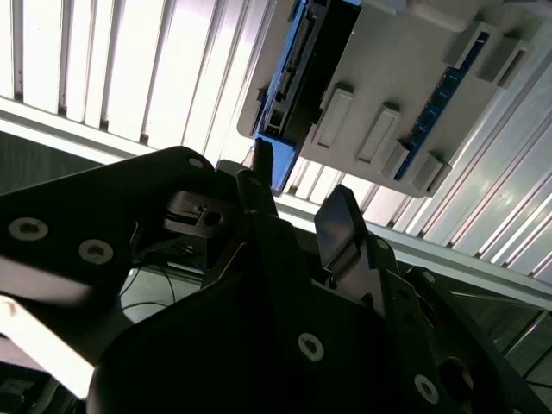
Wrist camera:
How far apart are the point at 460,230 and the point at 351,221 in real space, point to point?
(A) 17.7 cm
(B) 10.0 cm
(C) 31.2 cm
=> C
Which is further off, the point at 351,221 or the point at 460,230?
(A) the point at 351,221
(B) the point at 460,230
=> B
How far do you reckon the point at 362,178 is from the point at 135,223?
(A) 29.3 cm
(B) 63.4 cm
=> A
